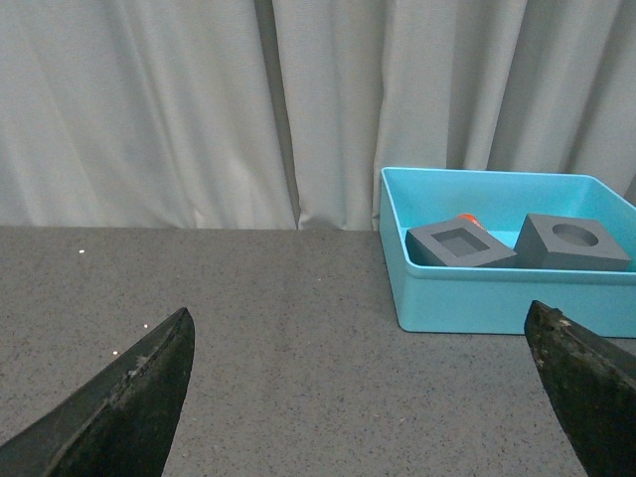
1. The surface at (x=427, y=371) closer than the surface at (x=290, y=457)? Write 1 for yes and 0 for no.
0
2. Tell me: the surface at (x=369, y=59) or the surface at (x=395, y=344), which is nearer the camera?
The surface at (x=395, y=344) is closest.
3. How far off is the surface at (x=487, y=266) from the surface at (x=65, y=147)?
Best guess: 0.577 meters.
